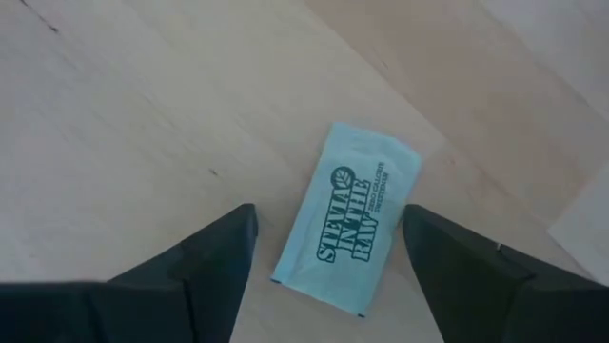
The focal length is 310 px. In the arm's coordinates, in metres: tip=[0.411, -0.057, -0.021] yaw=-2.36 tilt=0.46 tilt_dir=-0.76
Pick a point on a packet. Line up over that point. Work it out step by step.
Packet: at (357, 224)
Going straight down, the gripper lands at: (334, 224)
Error right in the image ≈ 0.006 m
Error up in the image ≈ 0.001 m
Image right, in the arm's axes = (cos(yaw), sin(yaw)) = (cos(-2.36), sin(-2.36)) = (-0.710, -0.704)
Image up, in the arm's axes = (-sin(yaw), cos(yaw)) = (0.704, -0.710)
Move = error right * image right + error up * image up = 0.006 * (-0.710, -0.704) + 0.001 * (0.704, -0.710) = (-0.004, -0.005) m
Goal = tip + move = (0.411, -0.057) + (-0.004, -0.005) = (0.407, -0.062) m
Length of the move = sqrt((-0.004)^2 + (-0.005)^2) = 0.006 m
Lined up already (within 0.02 m)? 0.006 < 0.02, so yes
